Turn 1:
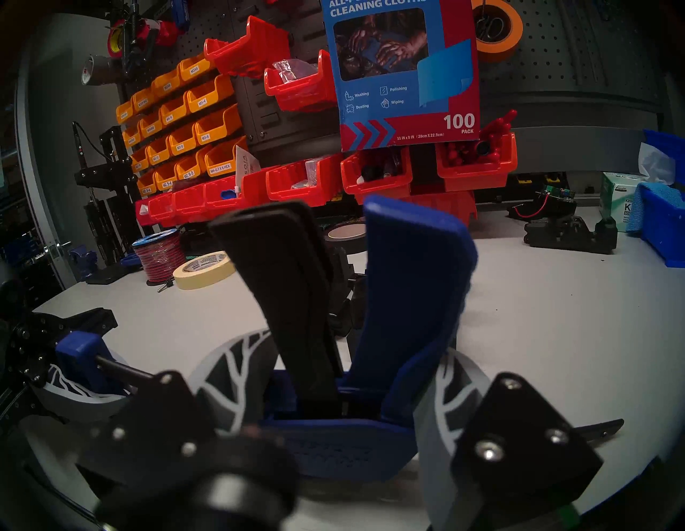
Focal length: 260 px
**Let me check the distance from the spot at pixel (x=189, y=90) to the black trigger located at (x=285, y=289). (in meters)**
0.734m

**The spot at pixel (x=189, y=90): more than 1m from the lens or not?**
nope

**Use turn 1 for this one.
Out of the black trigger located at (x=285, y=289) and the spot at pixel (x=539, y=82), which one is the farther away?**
the spot at pixel (x=539, y=82)

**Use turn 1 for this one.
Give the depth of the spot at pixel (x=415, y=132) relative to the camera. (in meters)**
0.321m

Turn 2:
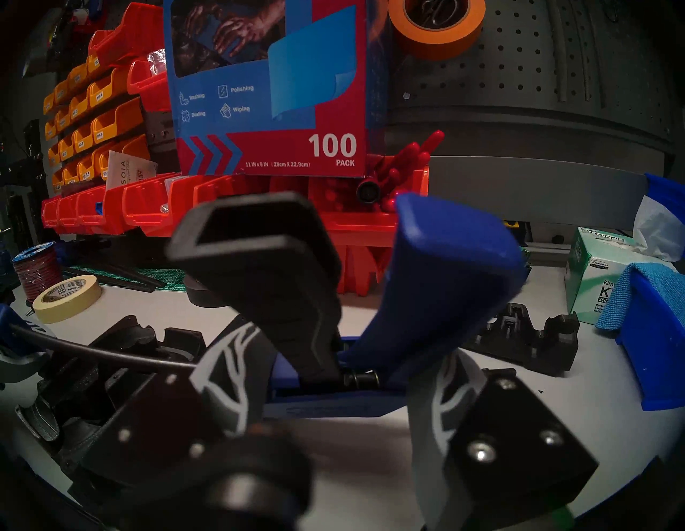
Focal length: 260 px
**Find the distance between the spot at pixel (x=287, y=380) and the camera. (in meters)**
0.105m

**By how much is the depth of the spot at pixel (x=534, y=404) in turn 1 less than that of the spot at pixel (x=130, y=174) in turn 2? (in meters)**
0.342m

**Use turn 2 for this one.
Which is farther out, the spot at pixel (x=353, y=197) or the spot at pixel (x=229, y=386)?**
the spot at pixel (x=353, y=197)

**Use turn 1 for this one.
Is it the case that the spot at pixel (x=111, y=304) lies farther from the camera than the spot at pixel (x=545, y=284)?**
yep

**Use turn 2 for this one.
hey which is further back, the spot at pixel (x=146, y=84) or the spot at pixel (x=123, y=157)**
the spot at pixel (x=123, y=157)

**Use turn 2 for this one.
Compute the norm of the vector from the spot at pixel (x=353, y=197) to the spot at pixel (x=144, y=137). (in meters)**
0.507m

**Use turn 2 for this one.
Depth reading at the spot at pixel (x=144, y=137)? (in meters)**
0.461m

